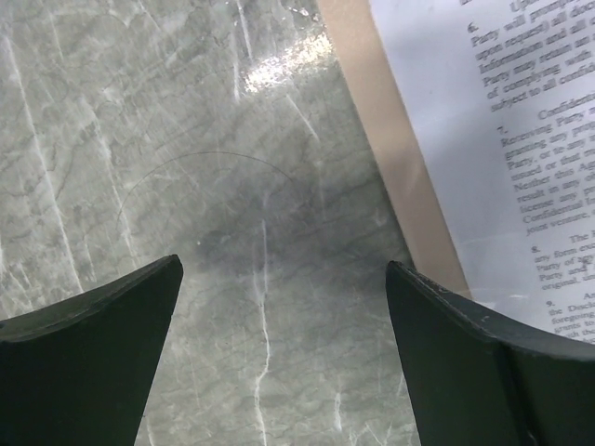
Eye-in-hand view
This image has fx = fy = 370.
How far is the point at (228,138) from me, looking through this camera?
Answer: ~14.6 cm.
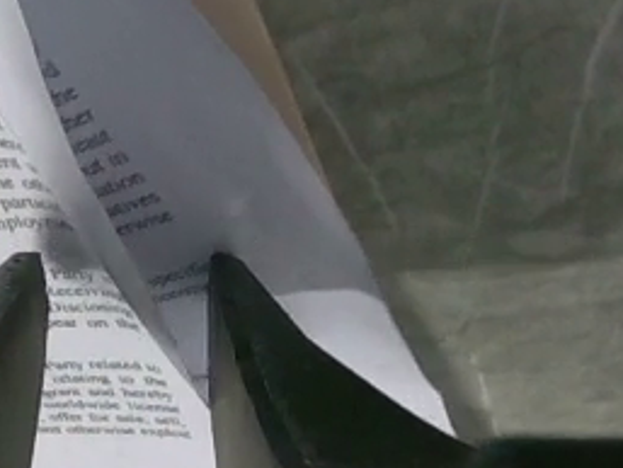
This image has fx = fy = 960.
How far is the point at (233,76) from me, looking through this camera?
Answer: ~12.2 cm.
